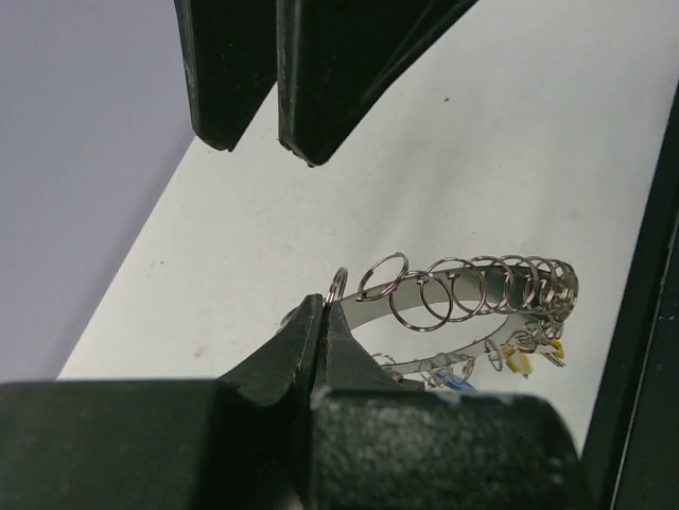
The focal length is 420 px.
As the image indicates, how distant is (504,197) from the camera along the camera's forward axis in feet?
1.508

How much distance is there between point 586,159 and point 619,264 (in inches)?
4.78

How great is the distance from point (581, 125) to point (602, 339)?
237 millimetres

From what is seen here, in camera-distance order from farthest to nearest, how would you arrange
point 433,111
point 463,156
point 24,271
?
point 24,271
point 433,111
point 463,156

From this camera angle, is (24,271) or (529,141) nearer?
(529,141)

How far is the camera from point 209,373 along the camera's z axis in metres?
0.534

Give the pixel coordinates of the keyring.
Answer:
[467, 289]

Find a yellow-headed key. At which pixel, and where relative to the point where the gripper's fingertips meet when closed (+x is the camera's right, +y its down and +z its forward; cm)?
[518, 360], offset (17.3, 7.7, 23.7)

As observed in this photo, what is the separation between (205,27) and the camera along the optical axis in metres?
0.126

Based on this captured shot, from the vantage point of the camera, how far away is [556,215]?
16.83 inches

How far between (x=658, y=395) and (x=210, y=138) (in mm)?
390

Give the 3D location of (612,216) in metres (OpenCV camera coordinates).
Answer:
(0.269, -0.043, 0.404)

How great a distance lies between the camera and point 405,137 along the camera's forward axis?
554 millimetres

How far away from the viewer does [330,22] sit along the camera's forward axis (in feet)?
0.316

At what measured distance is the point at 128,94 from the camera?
66.4 cm

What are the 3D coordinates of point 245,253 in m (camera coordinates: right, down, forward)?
(-0.130, -0.009, 0.593)

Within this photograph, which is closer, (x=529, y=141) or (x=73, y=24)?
(x=529, y=141)

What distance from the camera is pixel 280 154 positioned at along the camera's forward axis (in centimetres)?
64.6

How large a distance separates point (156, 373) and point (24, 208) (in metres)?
0.300
